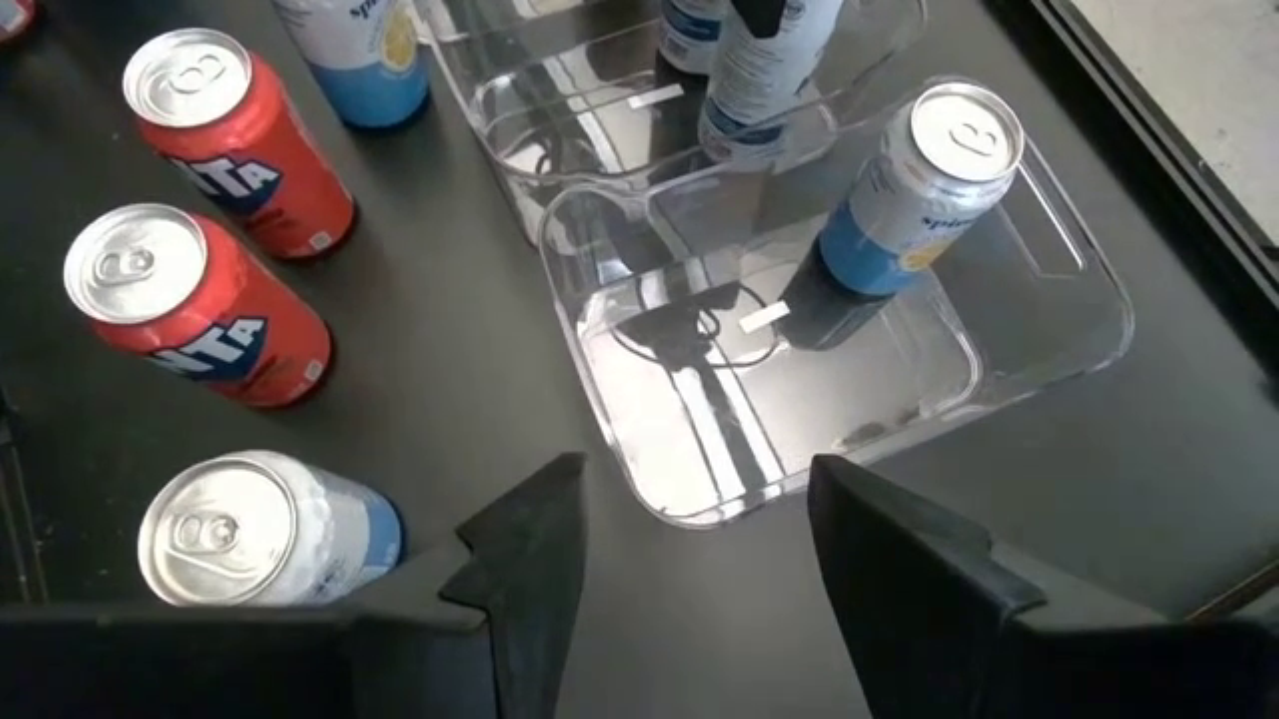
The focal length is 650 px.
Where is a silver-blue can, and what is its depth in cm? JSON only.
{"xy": [910, 190], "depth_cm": 31.0}
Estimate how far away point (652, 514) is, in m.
0.37
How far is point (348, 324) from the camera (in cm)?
38.9
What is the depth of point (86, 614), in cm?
3.6
